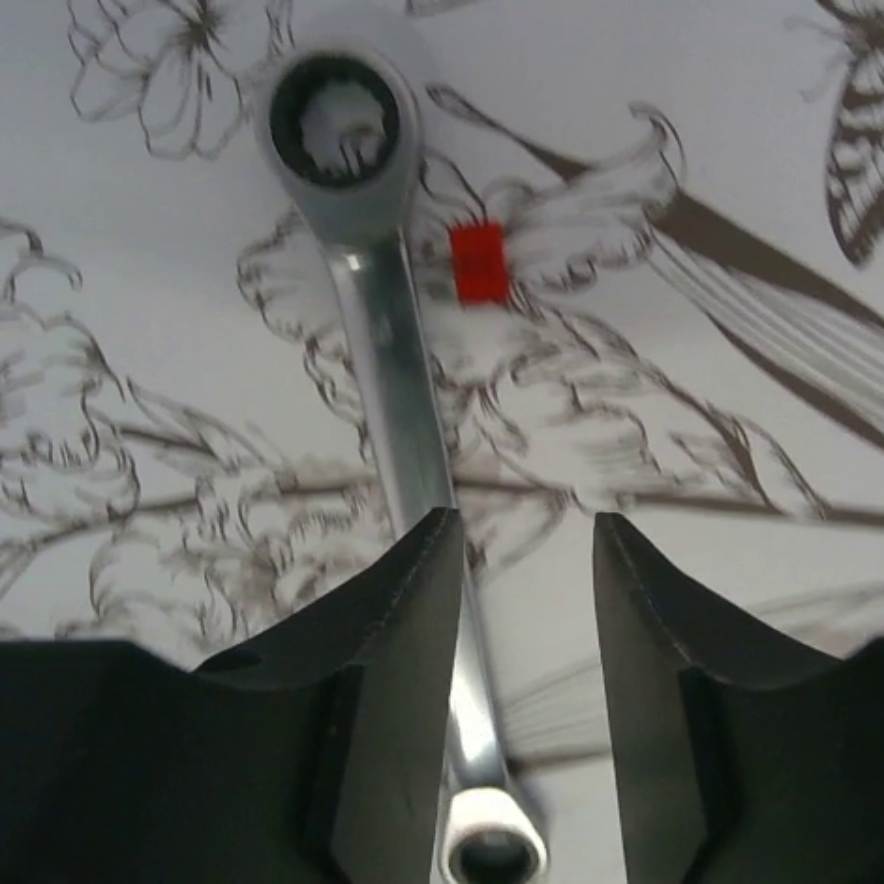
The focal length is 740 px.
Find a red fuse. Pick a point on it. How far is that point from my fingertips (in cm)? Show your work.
Where the fingertips would meet: pixel (502, 524), depth ≈ 15.0 cm
Red fuse: pixel (477, 246), depth ≈ 16.9 cm
Ahead = object depth − fingertip depth = 16.9 − 15.0 = 1.9 cm
Right of the fingertips ≈ -0.7 cm
Down from the fingertips ≈ -6.1 cm
Straight-line distance = √(ahead² + right² + down²) = √(1.9² + (-0.7)² + (-6.1)²) = 6.4 cm
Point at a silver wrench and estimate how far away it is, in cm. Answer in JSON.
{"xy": [338, 122], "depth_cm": 16.4}
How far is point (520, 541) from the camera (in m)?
0.192
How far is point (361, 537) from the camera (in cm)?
19.1
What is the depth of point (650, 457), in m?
0.186
